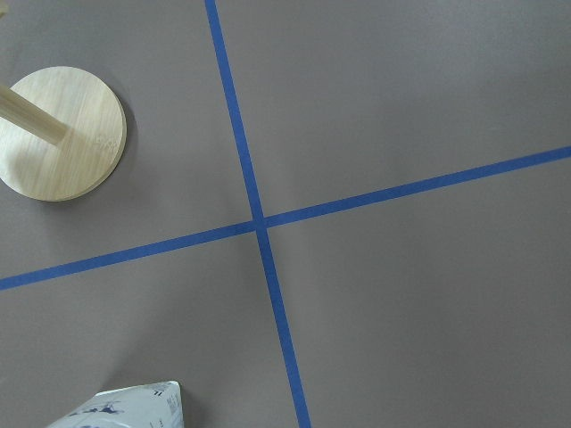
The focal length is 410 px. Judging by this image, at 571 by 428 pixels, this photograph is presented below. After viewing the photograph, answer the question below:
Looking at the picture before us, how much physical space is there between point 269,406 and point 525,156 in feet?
1.035

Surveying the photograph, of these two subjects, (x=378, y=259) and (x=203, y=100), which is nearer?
(x=378, y=259)

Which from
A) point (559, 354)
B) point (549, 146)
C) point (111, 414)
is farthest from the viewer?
point (549, 146)

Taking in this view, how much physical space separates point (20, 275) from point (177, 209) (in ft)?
0.509

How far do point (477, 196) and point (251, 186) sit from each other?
0.667ft

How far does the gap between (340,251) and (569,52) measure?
0.934 feet

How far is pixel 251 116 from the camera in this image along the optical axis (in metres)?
0.389

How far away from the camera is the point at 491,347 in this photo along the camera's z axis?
0.353 metres

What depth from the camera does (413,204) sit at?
37.2 cm

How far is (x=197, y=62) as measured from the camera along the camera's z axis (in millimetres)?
398

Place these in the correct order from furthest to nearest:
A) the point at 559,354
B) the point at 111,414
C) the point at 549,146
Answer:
1. the point at 549,146
2. the point at 559,354
3. the point at 111,414

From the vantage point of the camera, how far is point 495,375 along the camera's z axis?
0.350 metres

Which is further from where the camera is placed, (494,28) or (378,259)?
(494,28)

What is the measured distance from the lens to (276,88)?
0.391m

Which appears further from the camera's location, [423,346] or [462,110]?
[462,110]

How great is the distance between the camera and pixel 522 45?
0.387 metres

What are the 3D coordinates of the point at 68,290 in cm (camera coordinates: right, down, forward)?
(-19.6, 6.7, 37.4)

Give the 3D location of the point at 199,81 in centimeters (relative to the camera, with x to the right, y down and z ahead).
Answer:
(-8.2, -12.8, 39.5)

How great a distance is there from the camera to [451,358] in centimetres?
35.3

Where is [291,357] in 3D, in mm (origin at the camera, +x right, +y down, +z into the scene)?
(5, 122, 359)

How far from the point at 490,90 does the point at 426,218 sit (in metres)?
0.134

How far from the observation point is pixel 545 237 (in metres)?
0.363

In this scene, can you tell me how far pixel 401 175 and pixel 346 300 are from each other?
0.403ft
